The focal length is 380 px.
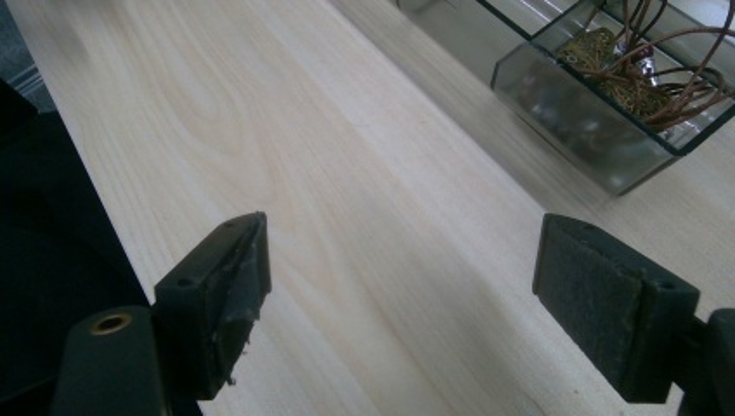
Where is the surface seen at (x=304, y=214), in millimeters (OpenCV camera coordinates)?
(-26, 3, 155)

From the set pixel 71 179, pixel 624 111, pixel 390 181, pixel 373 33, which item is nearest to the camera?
pixel 624 111

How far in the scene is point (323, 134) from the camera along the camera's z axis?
0.541 feet

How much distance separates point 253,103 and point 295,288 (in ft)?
0.293

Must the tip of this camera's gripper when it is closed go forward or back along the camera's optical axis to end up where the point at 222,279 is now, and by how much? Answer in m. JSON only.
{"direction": "back", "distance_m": 0.040}

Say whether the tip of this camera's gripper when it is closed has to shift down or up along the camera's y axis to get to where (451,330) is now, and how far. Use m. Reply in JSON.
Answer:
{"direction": "down", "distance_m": 0.037}

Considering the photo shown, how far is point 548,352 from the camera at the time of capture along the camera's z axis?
0.127 m

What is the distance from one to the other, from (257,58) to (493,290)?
0.495ft

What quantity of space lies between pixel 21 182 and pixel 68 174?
1.08 inches

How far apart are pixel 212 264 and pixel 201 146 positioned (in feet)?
0.389

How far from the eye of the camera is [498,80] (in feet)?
0.484

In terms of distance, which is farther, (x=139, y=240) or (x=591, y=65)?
(x=139, y=240)

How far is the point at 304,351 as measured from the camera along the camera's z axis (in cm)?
13.8

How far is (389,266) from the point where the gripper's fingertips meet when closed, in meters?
0.035

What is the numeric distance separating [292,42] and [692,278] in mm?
190

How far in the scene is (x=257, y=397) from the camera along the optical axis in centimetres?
13.6

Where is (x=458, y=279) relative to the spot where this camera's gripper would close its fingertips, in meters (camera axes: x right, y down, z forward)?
(0.025, 0.020, 0.026)

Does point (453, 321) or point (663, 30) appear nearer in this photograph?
point (453, 321)

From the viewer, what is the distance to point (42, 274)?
20.9cm

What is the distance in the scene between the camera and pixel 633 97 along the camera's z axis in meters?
0.133

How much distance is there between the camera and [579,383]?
0.403ft

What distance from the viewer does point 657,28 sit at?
0.155 m

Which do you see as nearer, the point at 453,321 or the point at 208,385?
the point at 208,385

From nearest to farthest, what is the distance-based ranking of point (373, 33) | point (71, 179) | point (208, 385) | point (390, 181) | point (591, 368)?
point (208, 385) → point (591, 368) → point (390, 181) → point (373, 33) → point (71, 179)

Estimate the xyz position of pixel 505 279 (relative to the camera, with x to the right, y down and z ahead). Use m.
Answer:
(0.050, 0.026, 0.136)

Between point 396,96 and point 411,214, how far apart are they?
0.179 feet

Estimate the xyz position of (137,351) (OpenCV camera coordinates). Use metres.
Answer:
(-0.035, 0.022, 0.057)
